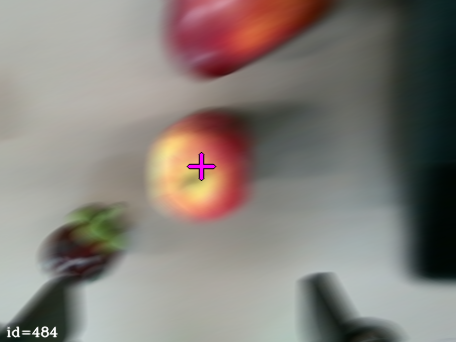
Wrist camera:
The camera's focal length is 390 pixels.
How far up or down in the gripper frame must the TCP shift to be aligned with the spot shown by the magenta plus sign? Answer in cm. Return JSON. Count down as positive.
{"down_cm": -3.5}
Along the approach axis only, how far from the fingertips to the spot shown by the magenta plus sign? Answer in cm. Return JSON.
{"answer_cm": 9.2}
